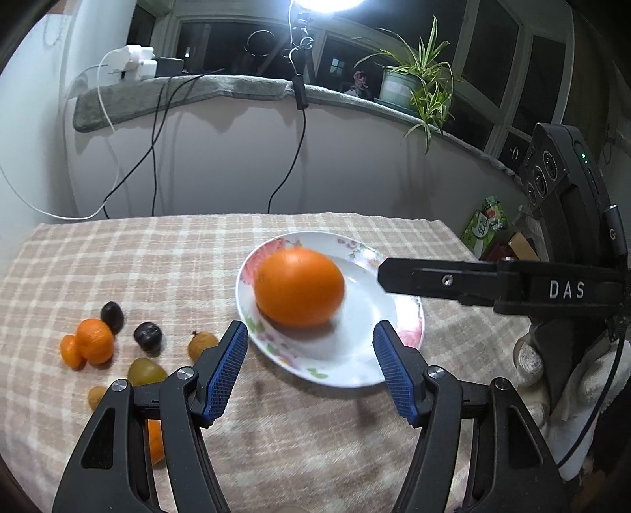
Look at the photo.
- How wide must the gripper open to fit around the large orange at (x=299, y=283)?
- 7.1cm
- please estimate depth for the large orange at (x=299, y=283)
- 17.3cm
- Camera distance of the potted plant at (x=415, y=72)?
- 38.9cm
- Tell me how far into the scene the floral white plate at (x=334, y=355) sits, measured from the camera.
- 19.2cm
